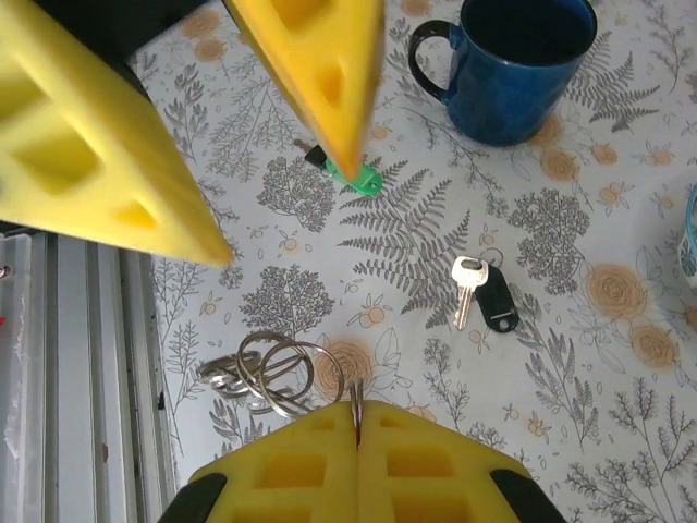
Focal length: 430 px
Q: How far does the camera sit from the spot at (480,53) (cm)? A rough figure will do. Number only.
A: 27
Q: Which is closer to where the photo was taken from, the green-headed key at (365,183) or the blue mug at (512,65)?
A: blue mug
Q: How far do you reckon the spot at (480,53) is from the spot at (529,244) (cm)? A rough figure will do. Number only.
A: 13
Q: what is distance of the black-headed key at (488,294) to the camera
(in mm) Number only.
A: 288
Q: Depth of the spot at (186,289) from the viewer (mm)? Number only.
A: 300
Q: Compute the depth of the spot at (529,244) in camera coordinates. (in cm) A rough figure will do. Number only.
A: 31
